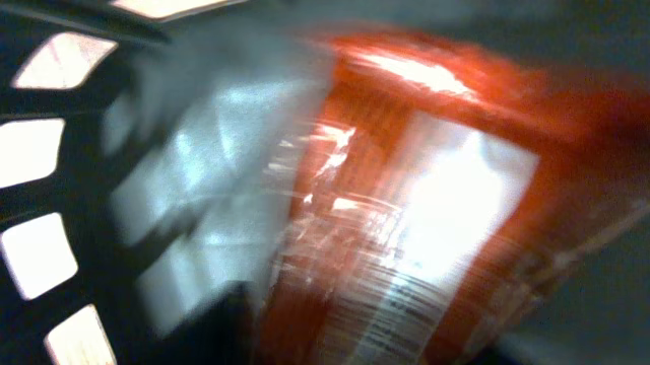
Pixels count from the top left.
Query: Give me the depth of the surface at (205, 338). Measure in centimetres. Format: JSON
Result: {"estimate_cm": 6.3}
